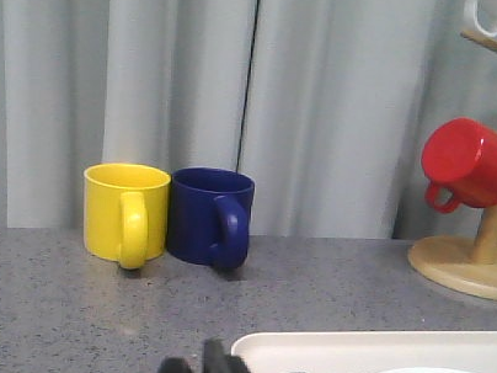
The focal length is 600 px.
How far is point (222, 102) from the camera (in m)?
0.649
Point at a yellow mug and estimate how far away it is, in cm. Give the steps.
Position in the image: (126, 195)
Endpoints: (83, 212), (165, 219)
Apparent size = sqrt((165 - 83)^2 + (219 - 212)^2) = 82 px
True size: about 8.4 cm
Depth = focal length * true size / apparent size = 600 * 8.4 / 82 = 61.5 cm
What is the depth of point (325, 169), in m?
0.702
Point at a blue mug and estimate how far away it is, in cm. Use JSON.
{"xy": [210, 201], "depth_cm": 59.0}
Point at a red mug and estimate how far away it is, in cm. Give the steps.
Position in the image: (470, 160)
Endpoints: (469, 119), (479, 207)
Apparent size = sqrt((479 - 469)^2 + (207 - 119)^2) = 89 px
True size: about 8.6 cm
Depth = focal length * true size / apparent size = 600 * 8.6 / 89 = 58.0 cm
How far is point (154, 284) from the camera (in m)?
0.571
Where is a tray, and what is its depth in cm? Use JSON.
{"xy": [305, 372], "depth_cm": 45.6}
